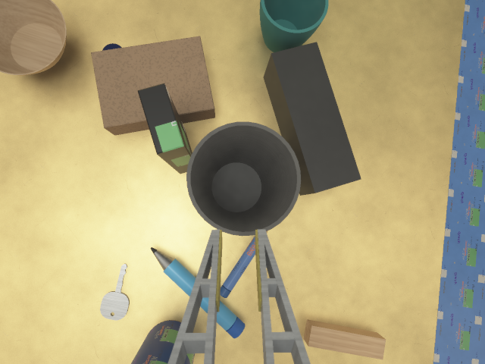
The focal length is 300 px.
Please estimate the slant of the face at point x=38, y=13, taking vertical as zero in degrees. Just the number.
33

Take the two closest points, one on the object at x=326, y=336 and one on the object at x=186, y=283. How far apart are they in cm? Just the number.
7

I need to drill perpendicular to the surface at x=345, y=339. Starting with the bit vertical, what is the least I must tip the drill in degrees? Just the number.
0

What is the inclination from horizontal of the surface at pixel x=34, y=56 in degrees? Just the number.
0

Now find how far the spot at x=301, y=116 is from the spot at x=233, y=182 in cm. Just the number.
10

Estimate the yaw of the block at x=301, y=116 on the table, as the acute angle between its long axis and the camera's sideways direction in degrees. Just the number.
73

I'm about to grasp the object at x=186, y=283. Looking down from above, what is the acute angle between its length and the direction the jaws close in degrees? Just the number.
43

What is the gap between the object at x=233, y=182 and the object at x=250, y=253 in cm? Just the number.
2

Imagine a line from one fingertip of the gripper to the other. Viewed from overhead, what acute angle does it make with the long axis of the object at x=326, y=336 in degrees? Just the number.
12

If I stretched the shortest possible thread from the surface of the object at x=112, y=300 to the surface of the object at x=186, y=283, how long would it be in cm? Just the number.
3

